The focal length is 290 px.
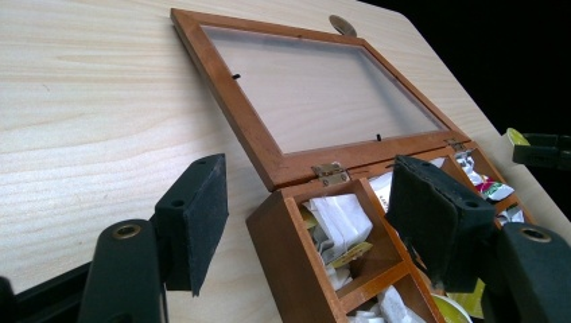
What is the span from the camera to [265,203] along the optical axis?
0.17 metres

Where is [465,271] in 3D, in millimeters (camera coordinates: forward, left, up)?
(71, -44, -27)

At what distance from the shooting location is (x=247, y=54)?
27.3 cm

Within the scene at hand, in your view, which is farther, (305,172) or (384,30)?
(384,30)

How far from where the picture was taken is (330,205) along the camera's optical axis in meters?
0.18

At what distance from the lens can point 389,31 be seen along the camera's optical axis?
0.51m

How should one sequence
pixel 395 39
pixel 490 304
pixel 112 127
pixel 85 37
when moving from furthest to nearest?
pixel 395 39
pixel 85 37
pixel 112 127
pixel 490 304

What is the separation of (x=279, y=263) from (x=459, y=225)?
11.6cm

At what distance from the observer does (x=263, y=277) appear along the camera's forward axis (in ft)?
0.59

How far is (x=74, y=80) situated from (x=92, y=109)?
2.5 centimetres

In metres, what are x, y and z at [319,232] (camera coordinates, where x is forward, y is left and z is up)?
(0.176, -0.021, -0.042)

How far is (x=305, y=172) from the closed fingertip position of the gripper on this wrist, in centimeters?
6.2

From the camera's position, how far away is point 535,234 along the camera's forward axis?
2.46 inches

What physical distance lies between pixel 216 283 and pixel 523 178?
1.642 feet

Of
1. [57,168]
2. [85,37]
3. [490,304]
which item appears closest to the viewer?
[490,304]

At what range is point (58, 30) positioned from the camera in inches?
7.97

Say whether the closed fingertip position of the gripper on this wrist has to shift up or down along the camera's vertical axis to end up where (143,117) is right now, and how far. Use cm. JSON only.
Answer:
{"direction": "up", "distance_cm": 3.7}

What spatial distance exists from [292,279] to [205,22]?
0.735ft

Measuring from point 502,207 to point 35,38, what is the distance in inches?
15.25

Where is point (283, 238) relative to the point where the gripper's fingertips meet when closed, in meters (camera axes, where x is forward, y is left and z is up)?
(0.047, 0.011, -0.035)

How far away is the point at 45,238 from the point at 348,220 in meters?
0.16

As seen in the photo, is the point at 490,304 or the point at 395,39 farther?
the point at 395,39

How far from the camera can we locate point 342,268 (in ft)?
0.63

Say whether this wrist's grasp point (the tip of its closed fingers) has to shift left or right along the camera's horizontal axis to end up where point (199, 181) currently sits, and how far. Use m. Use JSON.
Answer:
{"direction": "left", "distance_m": 0.033}

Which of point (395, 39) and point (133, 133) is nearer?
point (133, 133)

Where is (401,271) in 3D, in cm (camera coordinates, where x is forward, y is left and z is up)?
(16.7, -6.7, -6.3)

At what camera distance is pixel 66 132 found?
17.0 centimetres
